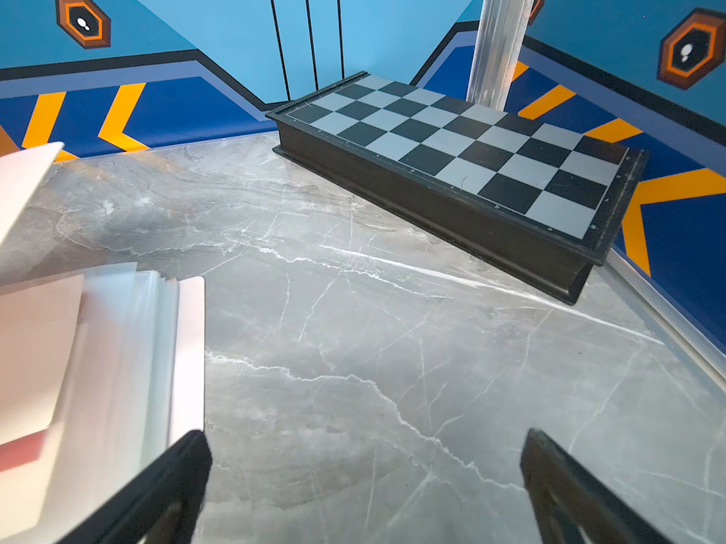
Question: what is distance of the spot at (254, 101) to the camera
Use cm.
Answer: 40.4 centimetres

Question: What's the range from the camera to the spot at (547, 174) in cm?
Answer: 24.7 centimetres

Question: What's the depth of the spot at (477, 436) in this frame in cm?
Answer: 16.5 centimetres

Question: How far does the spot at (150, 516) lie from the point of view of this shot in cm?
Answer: 7.3 centimetres

